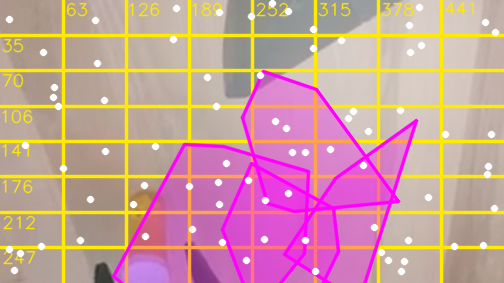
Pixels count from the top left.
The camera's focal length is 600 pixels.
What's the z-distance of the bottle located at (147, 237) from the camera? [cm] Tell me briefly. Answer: Depth: 33 centimeters.
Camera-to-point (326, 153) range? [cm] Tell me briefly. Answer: Somewhere near 36 centimeters.
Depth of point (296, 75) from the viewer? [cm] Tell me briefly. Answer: Around 32 centimeters.
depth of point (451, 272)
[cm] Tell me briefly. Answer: Its depth is about 43 centimeters.
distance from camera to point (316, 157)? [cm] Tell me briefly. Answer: Roughly 36 centimeters from the viewpoint.
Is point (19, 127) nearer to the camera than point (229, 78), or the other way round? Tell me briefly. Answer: Point (229, 78) is closer to the camera.
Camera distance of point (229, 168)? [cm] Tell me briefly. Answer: I'd estimate 35 centimeters.
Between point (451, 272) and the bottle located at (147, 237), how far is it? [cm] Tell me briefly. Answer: Roughly 22 centimeters.
